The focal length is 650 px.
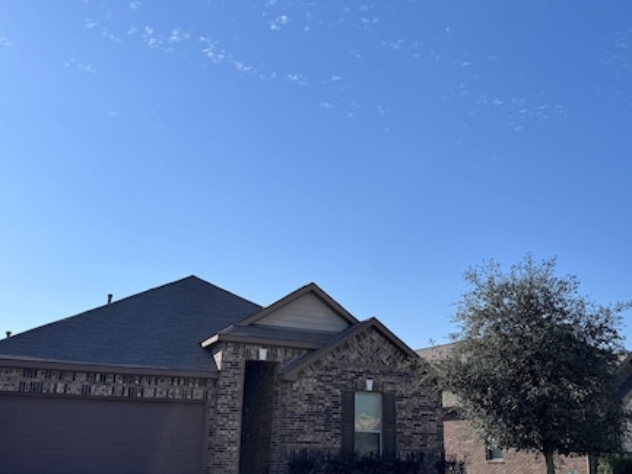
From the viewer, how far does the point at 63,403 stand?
16.1 metres

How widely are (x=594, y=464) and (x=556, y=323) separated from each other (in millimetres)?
12944

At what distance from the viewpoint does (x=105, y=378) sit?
53.8 feet

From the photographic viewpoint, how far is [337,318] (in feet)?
63.9

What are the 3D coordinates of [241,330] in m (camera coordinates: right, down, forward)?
(-2.04, 2.59, 17.79)

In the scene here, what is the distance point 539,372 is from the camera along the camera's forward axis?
11893 mm

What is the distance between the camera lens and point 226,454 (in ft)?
54.8

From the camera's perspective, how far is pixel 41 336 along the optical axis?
16.9 metres

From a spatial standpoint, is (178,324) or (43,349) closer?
(43,349)

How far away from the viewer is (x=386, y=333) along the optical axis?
60.4 ft

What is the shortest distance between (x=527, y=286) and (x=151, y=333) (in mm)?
10795

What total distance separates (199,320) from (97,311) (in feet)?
9.75

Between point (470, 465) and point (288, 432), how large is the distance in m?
13.5

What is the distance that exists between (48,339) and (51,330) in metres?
0.46

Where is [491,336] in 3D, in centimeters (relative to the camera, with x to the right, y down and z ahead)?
(346, 197, 1256)

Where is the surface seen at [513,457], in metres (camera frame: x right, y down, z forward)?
(7.88, 8.84, 25.21)

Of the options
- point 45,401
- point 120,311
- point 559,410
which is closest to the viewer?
point 559,410

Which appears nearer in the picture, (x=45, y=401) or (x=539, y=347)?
(x=539, y=347)

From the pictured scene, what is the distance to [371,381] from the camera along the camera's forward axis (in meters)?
17.9

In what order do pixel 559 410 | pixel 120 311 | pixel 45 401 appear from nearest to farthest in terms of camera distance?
pixel 559 410 < pixel 45 401 < pixel 120 311

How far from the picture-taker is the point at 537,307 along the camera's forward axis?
493 inches

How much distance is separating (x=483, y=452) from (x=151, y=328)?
50.3ft

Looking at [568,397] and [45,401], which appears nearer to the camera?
[568,397]
